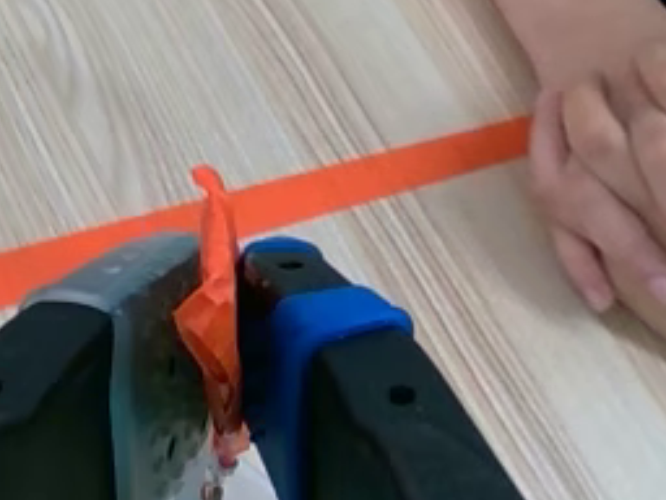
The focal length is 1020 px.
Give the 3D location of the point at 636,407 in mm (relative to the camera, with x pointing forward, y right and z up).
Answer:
(405, 120, -62)

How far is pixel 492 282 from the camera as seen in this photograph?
1.347 feet

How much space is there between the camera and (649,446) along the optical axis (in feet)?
1.301

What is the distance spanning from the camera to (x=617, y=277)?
0.396 m

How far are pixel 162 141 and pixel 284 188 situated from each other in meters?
0.050

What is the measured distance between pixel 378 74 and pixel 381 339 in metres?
0.357

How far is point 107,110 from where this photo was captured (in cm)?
38.5

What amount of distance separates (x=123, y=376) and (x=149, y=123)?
0.965 ft

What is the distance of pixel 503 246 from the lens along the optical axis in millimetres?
422

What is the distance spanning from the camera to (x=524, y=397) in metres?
0.387

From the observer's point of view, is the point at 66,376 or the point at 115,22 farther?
the point at 115,22

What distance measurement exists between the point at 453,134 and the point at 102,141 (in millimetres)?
154

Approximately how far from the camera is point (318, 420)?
10.0 centimetres

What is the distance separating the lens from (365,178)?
0.415m

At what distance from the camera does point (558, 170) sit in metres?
0.400

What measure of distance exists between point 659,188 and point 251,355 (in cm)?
28.4

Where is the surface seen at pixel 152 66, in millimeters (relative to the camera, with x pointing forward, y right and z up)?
(404, -72, 73)

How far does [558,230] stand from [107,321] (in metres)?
0.332

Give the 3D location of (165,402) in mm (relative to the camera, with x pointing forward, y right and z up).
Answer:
(119, -20, -18)
